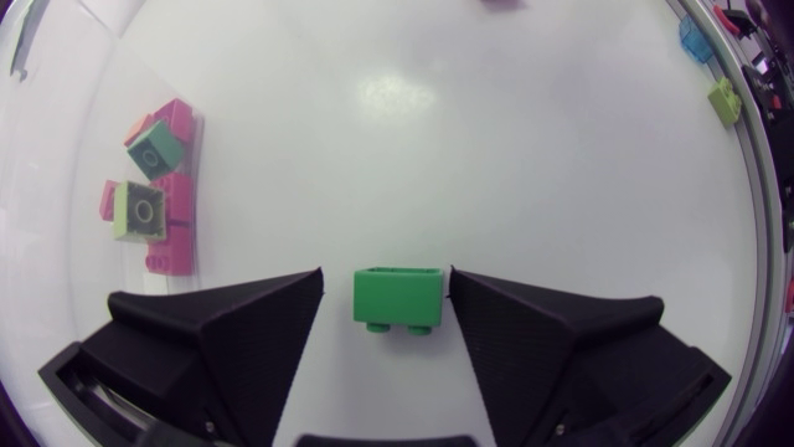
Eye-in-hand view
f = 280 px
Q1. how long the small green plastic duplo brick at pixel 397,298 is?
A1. Roughly 3.2 centimetres at its longest.

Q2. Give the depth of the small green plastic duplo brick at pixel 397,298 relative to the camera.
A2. Roughly 9.4 centimetres.

